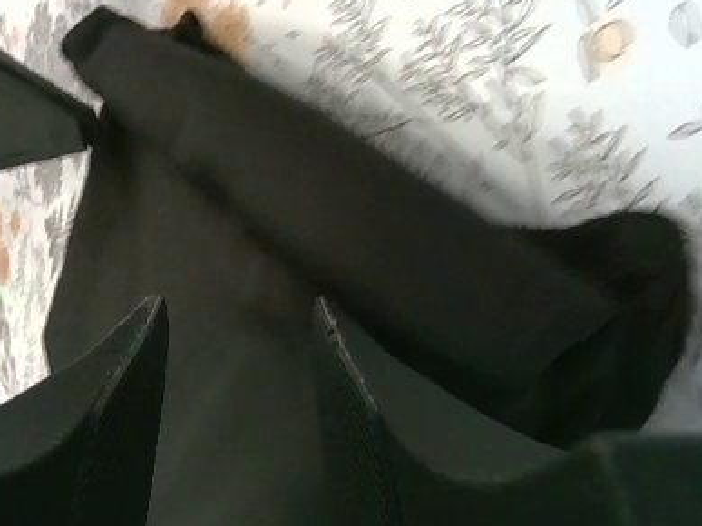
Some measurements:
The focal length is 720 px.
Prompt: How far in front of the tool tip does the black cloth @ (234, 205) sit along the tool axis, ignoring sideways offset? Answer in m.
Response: Something like 0.062 m.

